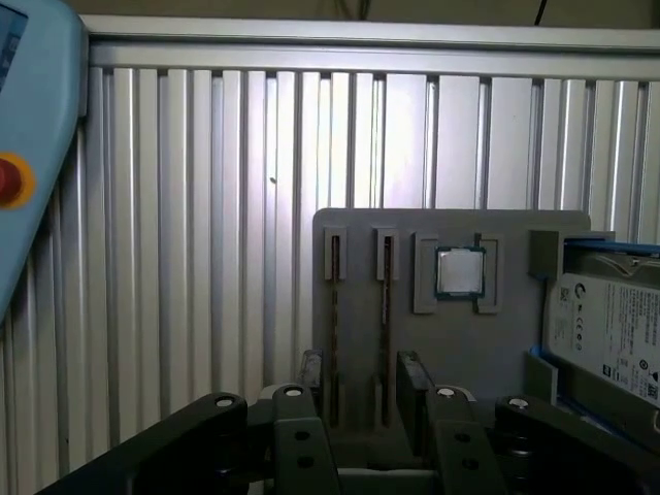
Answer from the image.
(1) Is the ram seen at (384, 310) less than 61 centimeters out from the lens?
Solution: Yep.
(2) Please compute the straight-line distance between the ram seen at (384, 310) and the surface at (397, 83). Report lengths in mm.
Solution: 168 millimeters.
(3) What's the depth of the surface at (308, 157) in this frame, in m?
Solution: 0.302 meters.
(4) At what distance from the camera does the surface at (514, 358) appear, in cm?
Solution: 30.6 centimeters.
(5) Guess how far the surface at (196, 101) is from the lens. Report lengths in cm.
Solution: 29.7 centimeters.
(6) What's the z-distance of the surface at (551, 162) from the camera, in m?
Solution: 0.304 meters.
